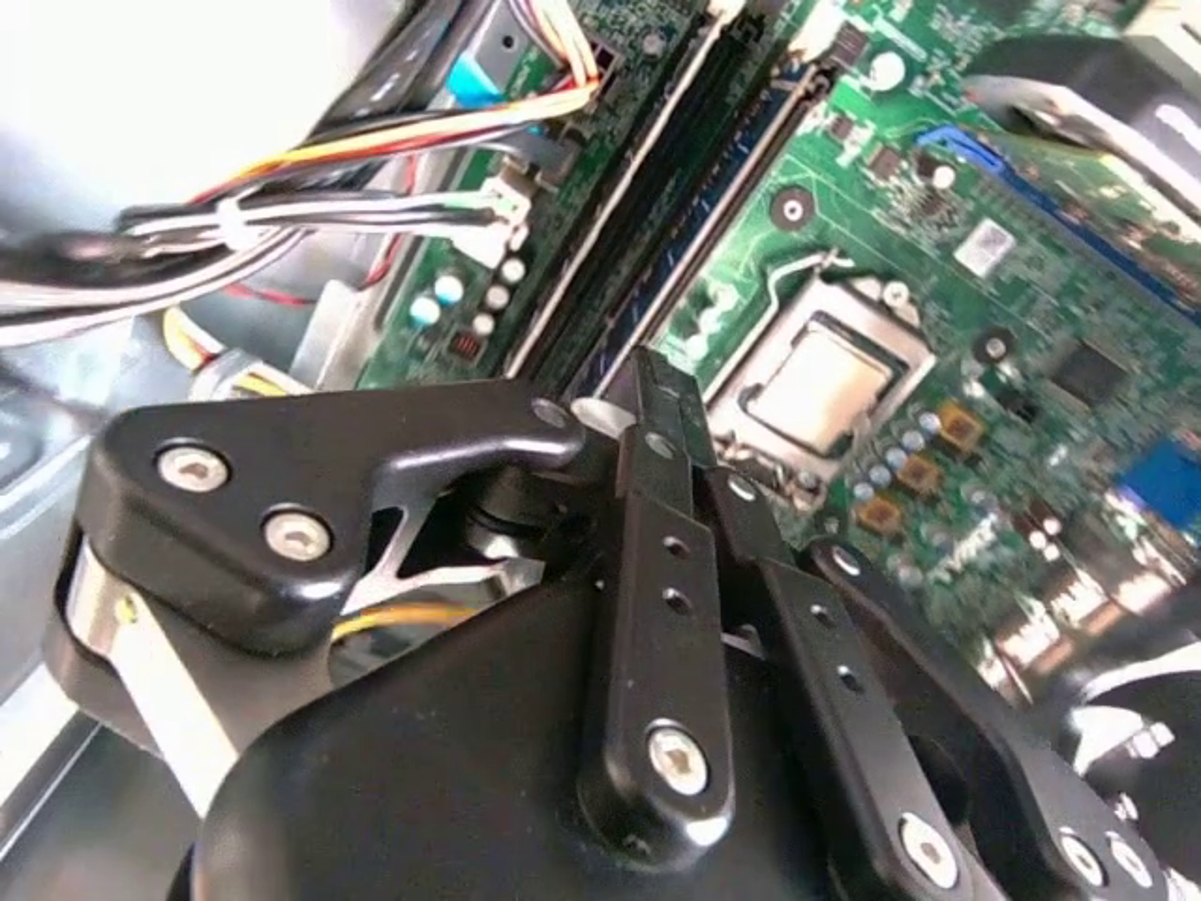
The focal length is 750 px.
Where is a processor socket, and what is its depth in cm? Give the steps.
Position in the image: (836, 365)
Endpoints: (751, 452), (887, 310)
Apparent size = √((887 - 751)² + (452 - 310)²) = 197 px
Actual size ≈ 5.7 cm
Distance = focal length × actual size / apparent size = 750 × 5.7 / 197 = 21.7 cm
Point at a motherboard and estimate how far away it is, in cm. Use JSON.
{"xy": [920, 273], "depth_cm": 20.7}
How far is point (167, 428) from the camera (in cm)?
7.7
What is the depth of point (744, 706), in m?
0.084
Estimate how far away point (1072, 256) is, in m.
0.204
